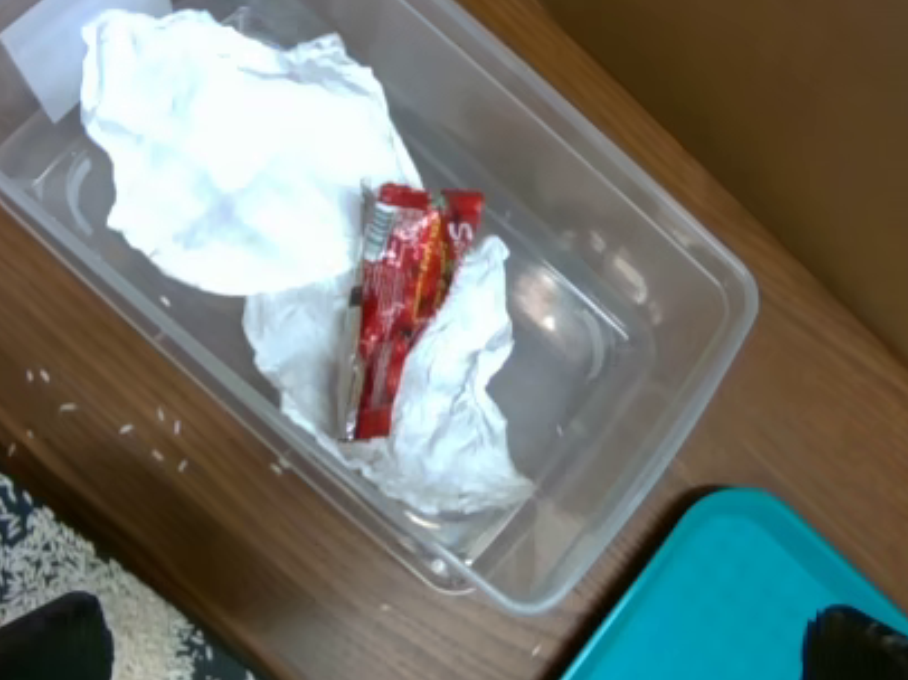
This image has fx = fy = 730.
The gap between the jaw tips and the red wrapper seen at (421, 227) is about 11.5 in.
